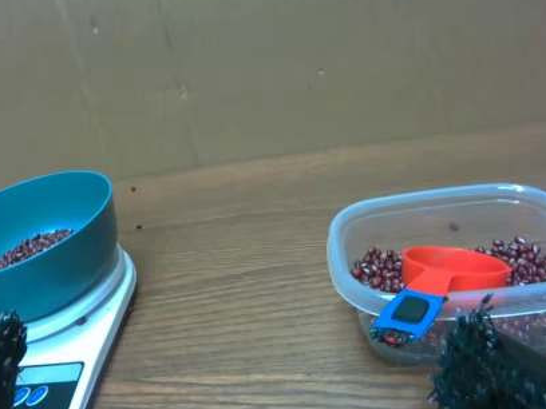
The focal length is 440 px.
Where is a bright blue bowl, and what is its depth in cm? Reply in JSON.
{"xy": [58, 201], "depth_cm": 44.8}
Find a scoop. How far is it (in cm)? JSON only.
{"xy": [408, 314], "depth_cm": 20.7}
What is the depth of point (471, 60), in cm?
54.0
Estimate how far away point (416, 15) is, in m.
0.525
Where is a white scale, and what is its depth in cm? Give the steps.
Pixel: (72, 336)
Opposite edges: (34, 321), (110, 351)
Apparent size = sqrt((110 - 34)^2 + (351 - 321)^2) = 82 px
True size ≈ 6.4 cm
Depth = focal length * true size / apparent size = 440 * 6.4 / 82 = 34.3 cm
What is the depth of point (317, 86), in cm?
57.9
